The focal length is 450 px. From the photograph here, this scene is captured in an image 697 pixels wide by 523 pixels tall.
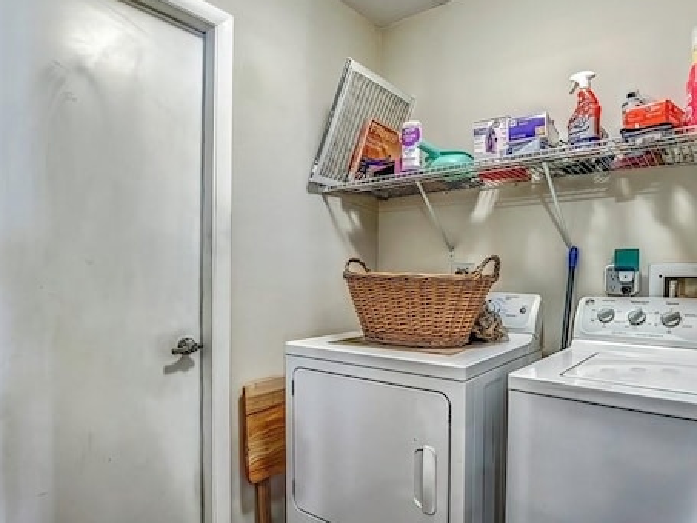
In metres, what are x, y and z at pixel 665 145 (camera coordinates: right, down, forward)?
(0.98, -0.36, 1.33)

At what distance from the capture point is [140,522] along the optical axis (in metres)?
1.58

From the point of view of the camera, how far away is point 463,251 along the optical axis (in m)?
2.10

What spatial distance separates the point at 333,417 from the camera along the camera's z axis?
1461 mm

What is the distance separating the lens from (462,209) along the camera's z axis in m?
2.11

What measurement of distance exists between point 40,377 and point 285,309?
859mm

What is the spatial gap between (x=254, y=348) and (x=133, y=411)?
1.53ft

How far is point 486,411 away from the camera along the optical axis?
127 centimetres

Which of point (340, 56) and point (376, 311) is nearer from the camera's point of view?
point (376, 311)

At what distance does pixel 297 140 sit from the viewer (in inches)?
79.3

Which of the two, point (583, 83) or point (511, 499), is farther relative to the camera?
point (583, 83)

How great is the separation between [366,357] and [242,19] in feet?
4.57

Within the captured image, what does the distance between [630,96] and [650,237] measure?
0.53 meters

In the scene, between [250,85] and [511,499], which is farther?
[250,85]

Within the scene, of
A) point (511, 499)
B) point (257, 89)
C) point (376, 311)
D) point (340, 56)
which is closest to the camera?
point (511, 499)

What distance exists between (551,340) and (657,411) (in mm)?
915

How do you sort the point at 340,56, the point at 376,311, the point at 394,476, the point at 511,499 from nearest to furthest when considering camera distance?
1. the point at 511,499
2. the point at 394,476
3. the point at 376,311
4. the point at 340,56

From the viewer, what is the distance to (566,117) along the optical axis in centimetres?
181

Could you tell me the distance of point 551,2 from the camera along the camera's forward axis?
186 cm

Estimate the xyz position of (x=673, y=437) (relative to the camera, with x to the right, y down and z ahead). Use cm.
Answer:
(66, 36, 88)

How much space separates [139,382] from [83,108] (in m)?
0.89

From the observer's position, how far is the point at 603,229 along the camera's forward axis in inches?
66.6

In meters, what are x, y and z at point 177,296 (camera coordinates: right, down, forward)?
(-0.61, 0.13, 1.68)
